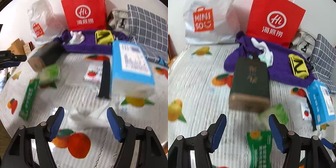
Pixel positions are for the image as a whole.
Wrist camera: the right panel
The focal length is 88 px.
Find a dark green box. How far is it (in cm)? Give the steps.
Pixel: (250, 82)
Edge pixels: (232, 80), (269, 85)
Apparent size = sqrt((269 - 232)^2 + (85 - 80)^2) = 37 px
True size: about 7.5 cm
Distance from the camera = focal length * true size / apparent size = 88 * 7.5 / 37 = 17.8 cm
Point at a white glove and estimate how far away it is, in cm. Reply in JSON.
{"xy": [265, 52], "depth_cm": 29.4}
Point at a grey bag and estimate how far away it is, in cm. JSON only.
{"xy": [302, 41], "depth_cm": 34.0}
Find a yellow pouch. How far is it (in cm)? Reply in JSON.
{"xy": [298, 66], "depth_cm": 30.1}
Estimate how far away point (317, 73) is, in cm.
37.0
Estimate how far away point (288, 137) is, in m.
0.068
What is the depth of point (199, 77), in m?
0.227
